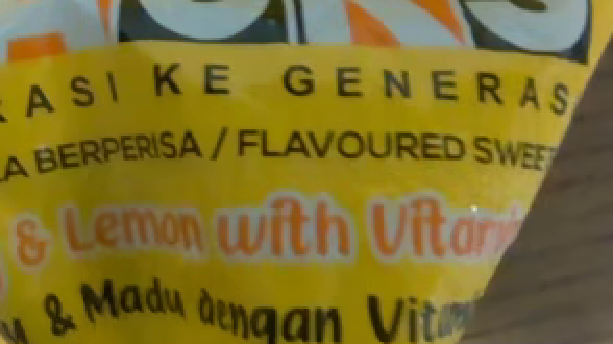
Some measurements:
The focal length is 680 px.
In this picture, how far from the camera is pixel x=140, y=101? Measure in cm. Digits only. 7.8
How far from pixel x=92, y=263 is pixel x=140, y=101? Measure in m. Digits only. 0.020
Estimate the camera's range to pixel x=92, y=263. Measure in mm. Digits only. 76
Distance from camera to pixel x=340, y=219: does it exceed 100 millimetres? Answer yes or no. no
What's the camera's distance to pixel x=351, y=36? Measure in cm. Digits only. 8.2
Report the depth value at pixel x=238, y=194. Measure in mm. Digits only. 78
